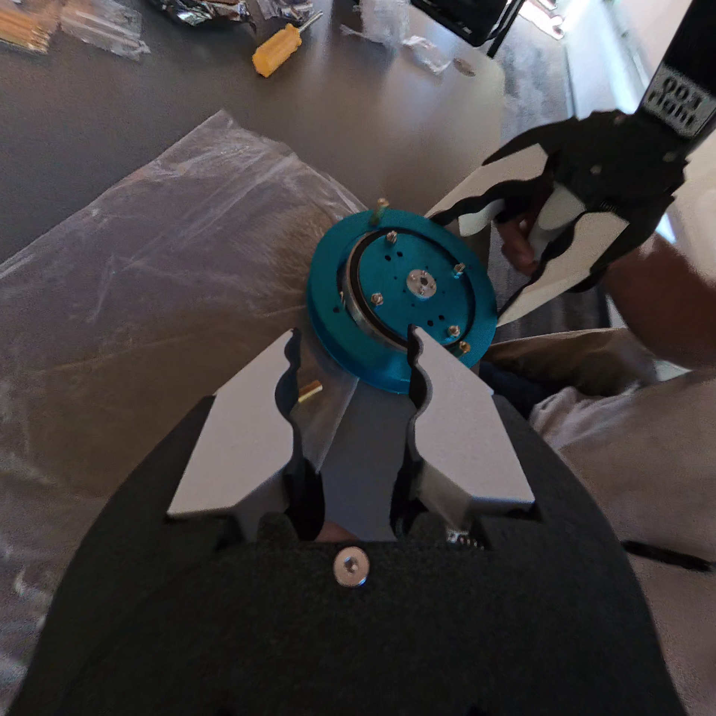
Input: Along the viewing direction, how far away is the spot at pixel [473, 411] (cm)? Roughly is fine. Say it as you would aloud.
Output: Nine centimetres
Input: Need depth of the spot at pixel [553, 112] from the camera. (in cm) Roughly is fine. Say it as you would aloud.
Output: Two hundred fifty-seven centimetres
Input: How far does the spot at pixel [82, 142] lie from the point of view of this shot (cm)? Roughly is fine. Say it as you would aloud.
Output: Eighteen centimetres
